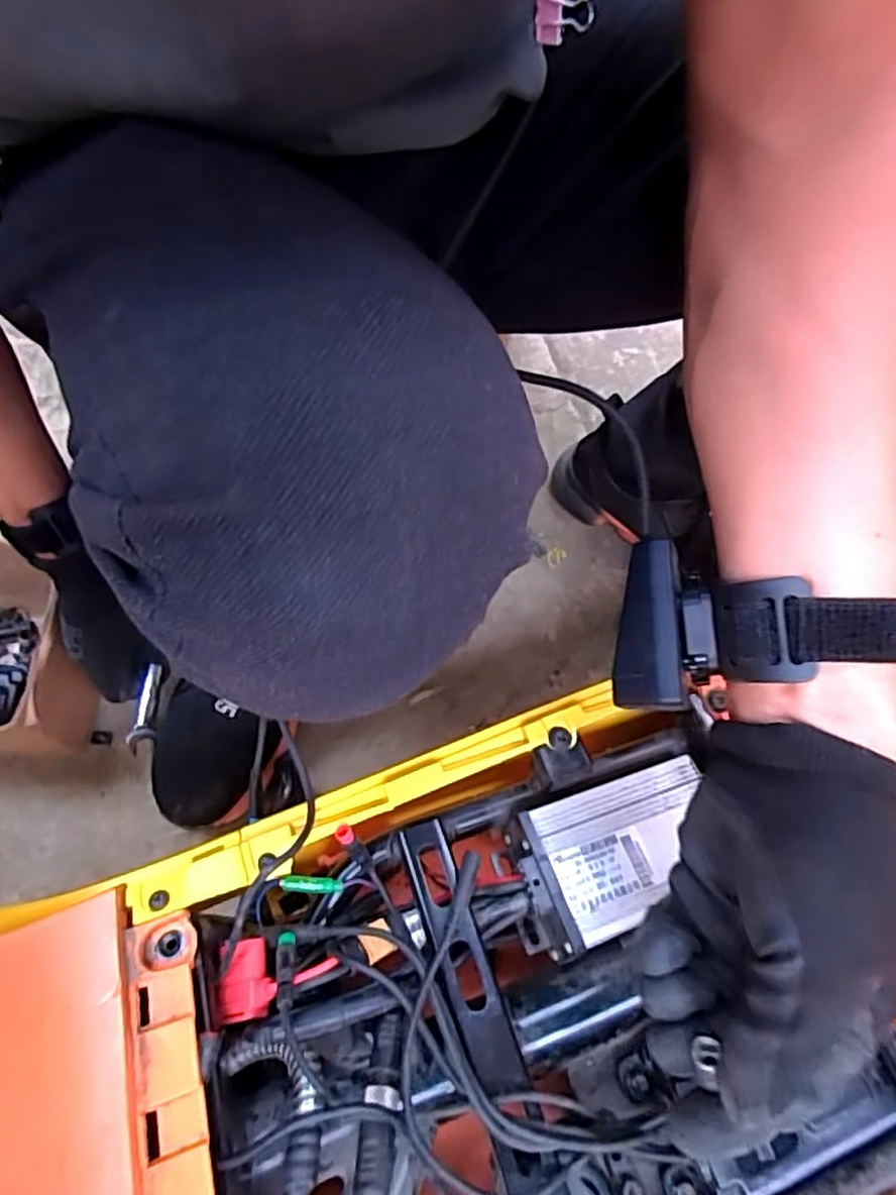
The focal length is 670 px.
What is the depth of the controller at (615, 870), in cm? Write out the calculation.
Endpoints: (511, 846), (699, 778)
True size: about 10.2 cm
Size in pixels = sqrt((699 - 511)^2 + (846 - 778)^2) = 200 px
Distance from the camera = focal length * true size / size in pixels = 670 * 10.2 / 200 = 34.2 cm
